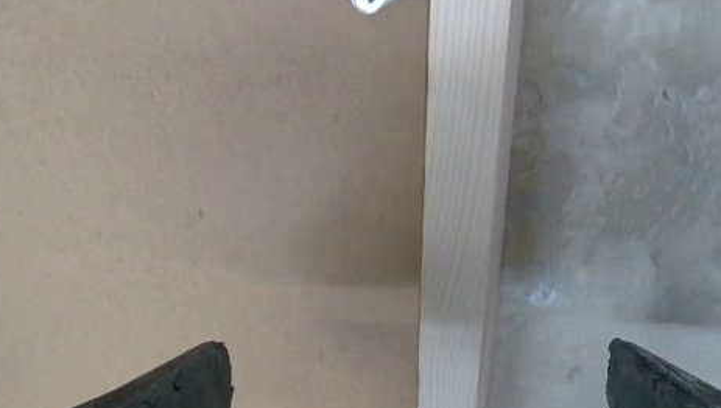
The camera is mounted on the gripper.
How far is the point at (485, 352) from the point at (516, 153)?
Options: 0.075 meters | 0.047 meters
=> 0.047 meters
In this image, which is closer: the point at (645, 19) or the point at (485, 352)?
Options: the point at (645, 19) | the point at (485, 352)
=> the point at (645, 19)
what depth is the point at (302, 77) at
Options: 0.278 meters | 0.159 meters
=> 0.159 meters
What distance is the point at (316, 126) from the camera at?
Options: 0.163 meters | 0.340 meters
=> 0.163 meters
The point at (270, 352) — depth?
Options: 0.197 meters | 0.126 meters
=> 0.197 meters
In this picture, how far from the camera is the point at (516, 153)?
Options: 0.149 meters | 0.258 meters
=> 0.149 meters
Give an estimate of the distance between the point at (302, 77) and the point at (645, 19).
Options: 0.153 meters | 0.075 meters
=> 0.075 meters
